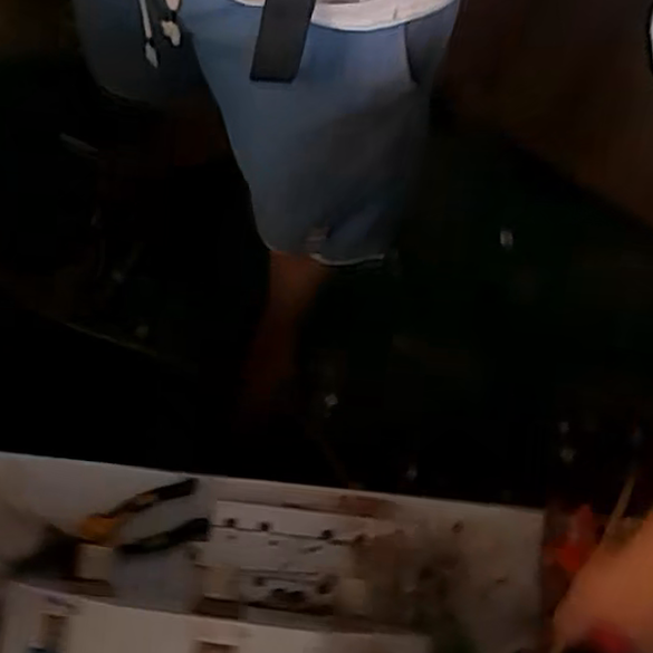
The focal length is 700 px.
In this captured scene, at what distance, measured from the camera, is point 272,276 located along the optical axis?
1.121m

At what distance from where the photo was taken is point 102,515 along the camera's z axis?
621 mm

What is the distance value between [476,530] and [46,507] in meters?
0.412

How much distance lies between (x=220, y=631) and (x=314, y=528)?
17.4 cm

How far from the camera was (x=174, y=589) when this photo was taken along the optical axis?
600 millimetres

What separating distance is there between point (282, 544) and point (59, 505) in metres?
0.213

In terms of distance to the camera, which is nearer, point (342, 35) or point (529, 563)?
point (342, 35)

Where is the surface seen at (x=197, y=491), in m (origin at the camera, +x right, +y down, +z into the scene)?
(-0.125, 0.159, 0.647)

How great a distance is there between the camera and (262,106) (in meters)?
0.636

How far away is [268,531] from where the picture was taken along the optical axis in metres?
0.647

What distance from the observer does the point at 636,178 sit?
1372 millimetres

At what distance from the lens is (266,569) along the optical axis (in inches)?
24.85

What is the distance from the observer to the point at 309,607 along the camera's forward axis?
62.2 cm

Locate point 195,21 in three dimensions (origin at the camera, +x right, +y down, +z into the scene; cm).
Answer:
(-11.2, -24.9, 59.5)

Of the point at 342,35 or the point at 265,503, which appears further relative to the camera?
the point at 265,503

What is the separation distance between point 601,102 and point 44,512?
1197 mm

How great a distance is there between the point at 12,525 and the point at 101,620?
168 mm

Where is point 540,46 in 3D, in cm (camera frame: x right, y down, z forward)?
(35.8, -48.3, 137.7)

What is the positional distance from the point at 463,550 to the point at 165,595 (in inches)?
11.07

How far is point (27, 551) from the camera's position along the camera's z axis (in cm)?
61.3
